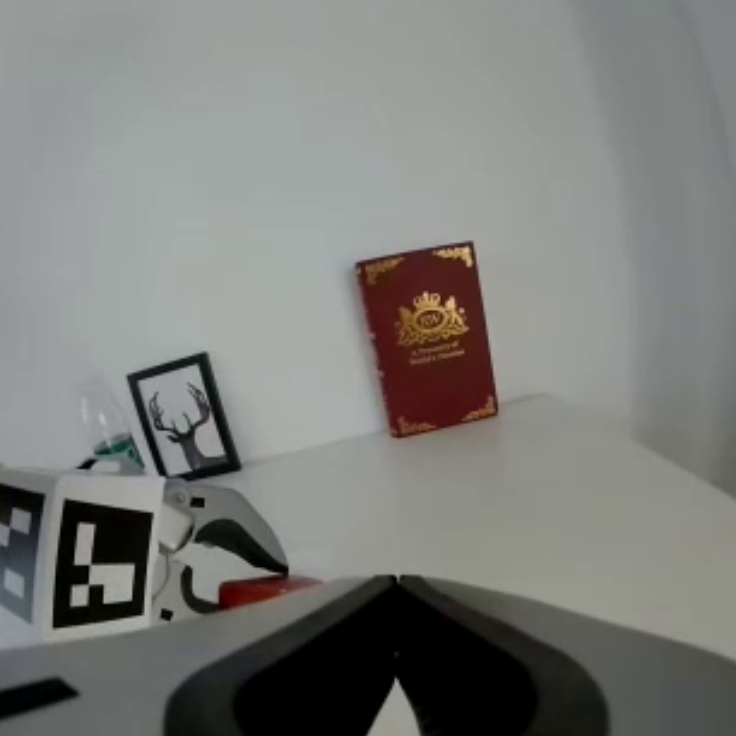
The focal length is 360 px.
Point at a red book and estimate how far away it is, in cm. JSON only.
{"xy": [426, 316], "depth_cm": 52.9}
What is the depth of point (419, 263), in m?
0.508
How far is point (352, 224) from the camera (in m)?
0.523
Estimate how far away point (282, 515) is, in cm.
41.5
